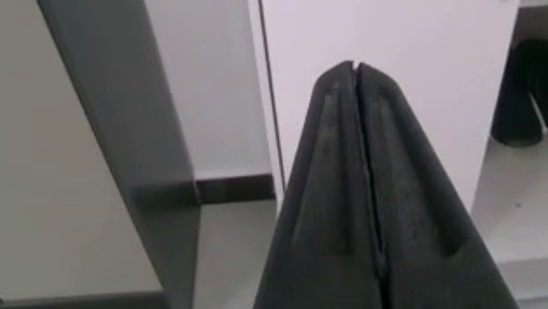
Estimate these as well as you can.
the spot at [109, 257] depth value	793 mm
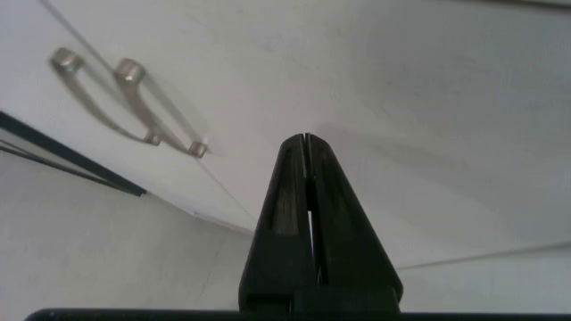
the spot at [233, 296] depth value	769 mm
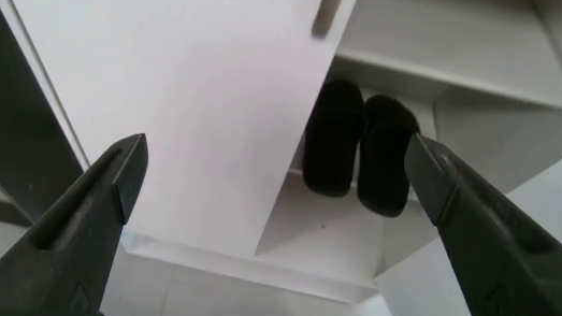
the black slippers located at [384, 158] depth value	545 mm
